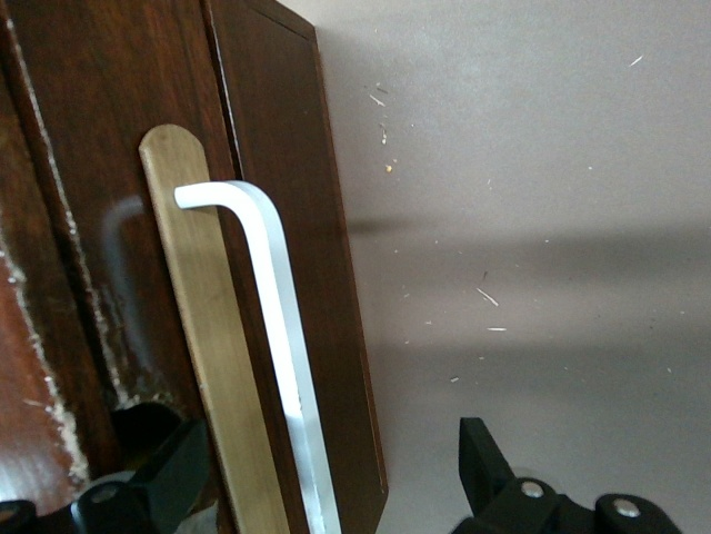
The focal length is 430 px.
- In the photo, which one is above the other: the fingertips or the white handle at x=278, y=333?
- the white handle at x=278, y=333
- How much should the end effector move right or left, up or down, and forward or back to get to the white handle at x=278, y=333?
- 17 mm left, then 43 mm up, then 17 mm back
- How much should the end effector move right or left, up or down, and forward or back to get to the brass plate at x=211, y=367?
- 42 mm left, then 29 mm up, then 10 mm back
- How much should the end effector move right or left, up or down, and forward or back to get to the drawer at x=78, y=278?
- 64 mm left, then 65 mm up, then 45 mm back
